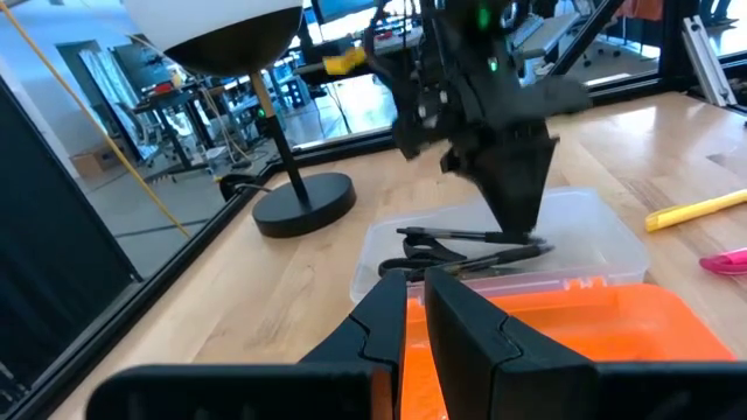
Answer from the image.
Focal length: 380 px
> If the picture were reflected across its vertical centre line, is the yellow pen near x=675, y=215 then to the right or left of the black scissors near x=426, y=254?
left
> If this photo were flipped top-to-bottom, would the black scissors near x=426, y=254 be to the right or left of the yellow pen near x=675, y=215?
left
